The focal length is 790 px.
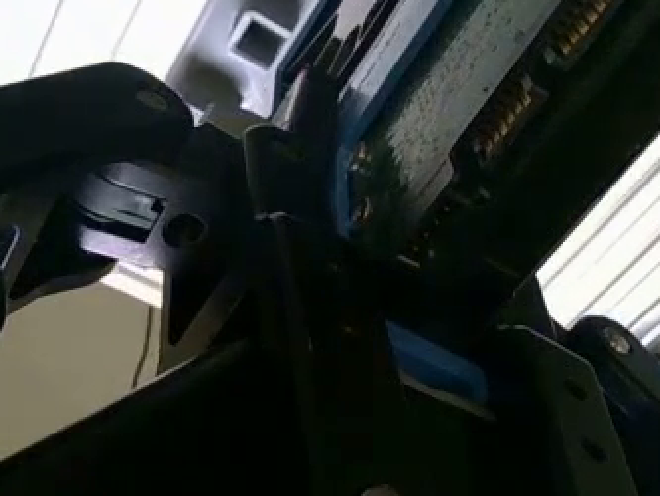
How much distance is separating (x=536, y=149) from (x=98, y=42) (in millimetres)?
429

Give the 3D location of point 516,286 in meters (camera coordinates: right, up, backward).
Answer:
(0.026, -0.005, -0.108)

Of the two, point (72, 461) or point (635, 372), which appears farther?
point (635, 372)

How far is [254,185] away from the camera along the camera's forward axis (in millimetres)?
110

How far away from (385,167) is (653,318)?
0.53m

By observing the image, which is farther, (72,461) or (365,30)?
(365,30)

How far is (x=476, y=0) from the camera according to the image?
106 mm

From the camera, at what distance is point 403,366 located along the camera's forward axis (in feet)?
0.34

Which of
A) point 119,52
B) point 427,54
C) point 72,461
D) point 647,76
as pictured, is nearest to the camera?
point 72,461

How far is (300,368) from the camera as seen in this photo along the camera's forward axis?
0.08 meters

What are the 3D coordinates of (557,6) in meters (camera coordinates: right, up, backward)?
(0.027, 0.028, -0.090)

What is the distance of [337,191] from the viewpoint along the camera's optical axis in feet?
0.39

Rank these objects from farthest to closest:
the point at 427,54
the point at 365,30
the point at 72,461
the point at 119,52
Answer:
1. the point at 119,52
2. the point at 365,30
3. the point at 427,54
4. the point at 72,461

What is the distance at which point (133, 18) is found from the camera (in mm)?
464

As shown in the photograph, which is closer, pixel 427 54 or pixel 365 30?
pixel 427 54

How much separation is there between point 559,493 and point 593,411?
0.055 feet

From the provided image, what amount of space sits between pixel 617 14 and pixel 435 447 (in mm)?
54

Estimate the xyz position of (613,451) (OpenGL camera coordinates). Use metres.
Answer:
(0.033, -0.023, -0.092)

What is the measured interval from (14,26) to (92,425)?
46.0 centimetres

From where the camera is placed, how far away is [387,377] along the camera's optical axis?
0.09m

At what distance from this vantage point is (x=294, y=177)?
11.7cm

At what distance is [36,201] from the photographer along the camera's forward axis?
94 mm

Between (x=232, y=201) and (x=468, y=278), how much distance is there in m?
0.04
